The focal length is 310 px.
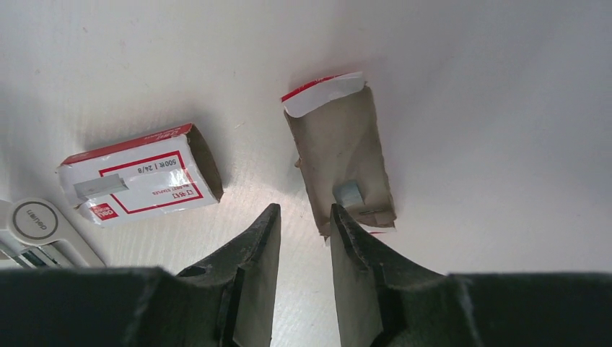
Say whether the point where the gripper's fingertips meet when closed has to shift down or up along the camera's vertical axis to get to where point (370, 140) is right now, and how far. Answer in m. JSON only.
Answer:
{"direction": "up", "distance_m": 0.032}

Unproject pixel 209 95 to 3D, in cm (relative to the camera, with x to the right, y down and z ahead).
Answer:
(-4.6, -3.6, 14.3)

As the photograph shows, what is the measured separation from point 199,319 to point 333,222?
0.081m

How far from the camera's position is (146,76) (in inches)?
5.56

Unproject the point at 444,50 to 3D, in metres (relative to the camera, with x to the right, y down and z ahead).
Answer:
(0.057, -0.052, 0.131)

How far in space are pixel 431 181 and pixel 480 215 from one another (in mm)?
34

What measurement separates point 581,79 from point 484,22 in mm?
51

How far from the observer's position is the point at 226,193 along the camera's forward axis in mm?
163

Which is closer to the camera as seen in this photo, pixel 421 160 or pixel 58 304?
pixel 58 304

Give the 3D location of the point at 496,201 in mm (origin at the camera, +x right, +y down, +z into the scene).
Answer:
(96, 14, 157)

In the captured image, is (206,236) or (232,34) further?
(206,236)

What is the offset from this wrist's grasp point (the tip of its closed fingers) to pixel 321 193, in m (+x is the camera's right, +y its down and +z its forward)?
(0.008, -0.007, 0.006)

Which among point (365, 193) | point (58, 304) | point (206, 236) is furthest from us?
point (206, 236)

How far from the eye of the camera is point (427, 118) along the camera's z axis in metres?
0.142

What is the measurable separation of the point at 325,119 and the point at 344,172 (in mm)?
27

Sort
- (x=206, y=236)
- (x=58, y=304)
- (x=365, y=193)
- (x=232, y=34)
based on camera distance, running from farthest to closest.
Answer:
(x=206, y=236) → (x=365, y=193) → (x=232, y=34) → (x=58, y=304)

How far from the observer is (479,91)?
13.6 cm

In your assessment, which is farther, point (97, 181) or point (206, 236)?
point (206, 236)

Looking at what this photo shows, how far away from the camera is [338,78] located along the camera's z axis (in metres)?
0.130

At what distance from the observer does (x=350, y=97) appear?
136 mm

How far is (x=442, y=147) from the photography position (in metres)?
0.147

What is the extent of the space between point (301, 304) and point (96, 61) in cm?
16.8

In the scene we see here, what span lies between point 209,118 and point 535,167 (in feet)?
0.520

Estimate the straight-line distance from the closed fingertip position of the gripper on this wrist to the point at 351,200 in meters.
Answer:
0.025

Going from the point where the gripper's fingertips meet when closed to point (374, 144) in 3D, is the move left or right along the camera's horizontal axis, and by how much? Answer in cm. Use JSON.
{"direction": "right", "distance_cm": 3.3}

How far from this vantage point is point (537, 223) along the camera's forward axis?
16.1 centimetres

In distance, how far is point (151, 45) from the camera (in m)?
0.136
